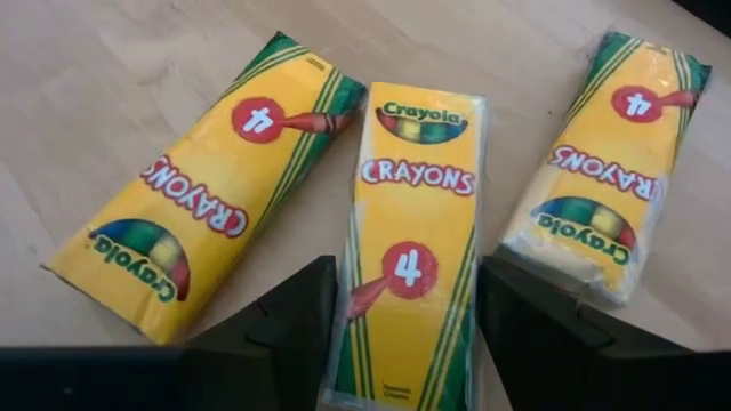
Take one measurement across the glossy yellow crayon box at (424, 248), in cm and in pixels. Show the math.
True size: about 3.3 cm
Edge pixels: (346, 242), (474, 252)
Size in pixels = sqrt((474 - 346)^2 + (252 - 242)^2) = 128 px
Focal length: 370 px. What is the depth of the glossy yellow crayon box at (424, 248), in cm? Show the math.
Depth = focal length * true size / size in pixels = 370 * 3.3 / 128 = 9.5 cm
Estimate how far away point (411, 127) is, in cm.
10.5
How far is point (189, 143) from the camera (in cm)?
9.9
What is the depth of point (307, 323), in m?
0.076
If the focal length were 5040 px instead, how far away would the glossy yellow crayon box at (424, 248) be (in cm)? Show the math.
Depth = focal length * true size / size in pixels = 5040 * 3.3 / 128 = 129.9 cm
